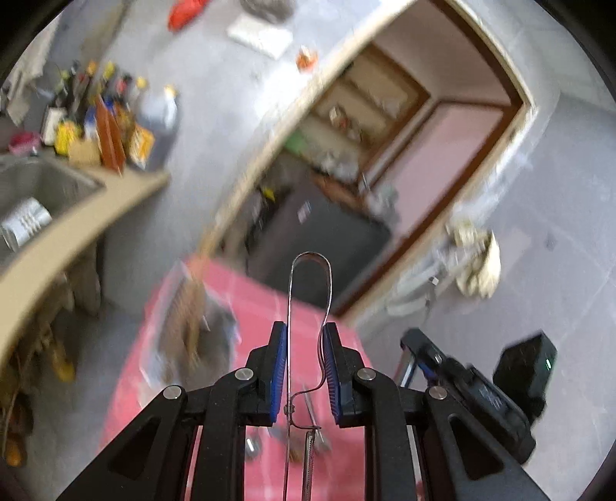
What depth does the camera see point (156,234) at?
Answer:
0.723 m
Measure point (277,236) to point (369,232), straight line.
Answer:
0.563 m
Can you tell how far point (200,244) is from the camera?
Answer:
0.774 m
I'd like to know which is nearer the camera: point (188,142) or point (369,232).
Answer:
point (188,142)
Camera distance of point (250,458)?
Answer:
0.234 m
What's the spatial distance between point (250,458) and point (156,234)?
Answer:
0.767 m
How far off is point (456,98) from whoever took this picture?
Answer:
1.183 m
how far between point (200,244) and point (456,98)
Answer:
2.006 m
